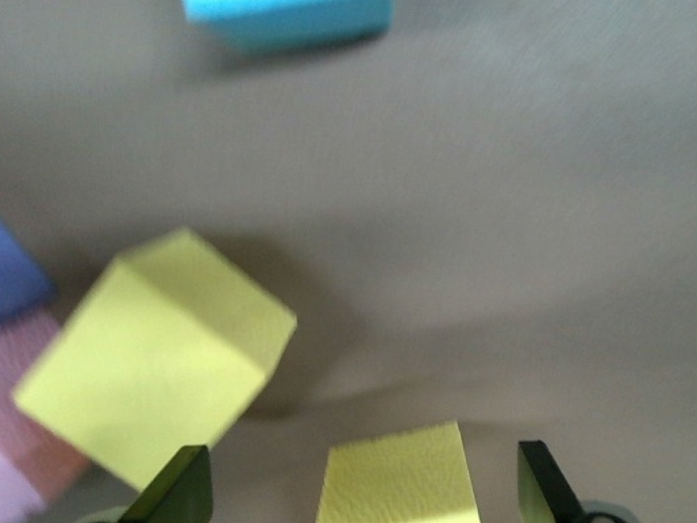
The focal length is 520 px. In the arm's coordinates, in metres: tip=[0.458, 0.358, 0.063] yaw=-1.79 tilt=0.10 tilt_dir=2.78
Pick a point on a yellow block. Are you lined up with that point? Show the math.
Yellow block: pixel (400, 507)
Where the gripper would land: (375, 362)
Error right in the picture ~ 0.010 m
Error up in the picture ~ -0.035 m
Picture right, in the arm's axes = (cos(yaw), sin(yaw)) = (cos(-1.79), sin(-1.79)) = (-0.217, -0.976)
Picture up, in the arm's axes = (-sin(yaw), cos(yaw)) = (0.976, -0.217)
Move = error right * picture right + error up * picture up = 0.010 * (-0.217, -0.976) + (-0.035) * (0.976, -0.217) = (-0.036, -0.002) m
New position = tip + move = (0.458, 0.358) + (-0.036, -0.002) = (0.422, 0.356) m
Length of the move = sqrt((-0.036)**2 + (-0.002)**2) = 0.036 m
Lined up (within 0.02 m)? 0.036 >= 0.02, so no
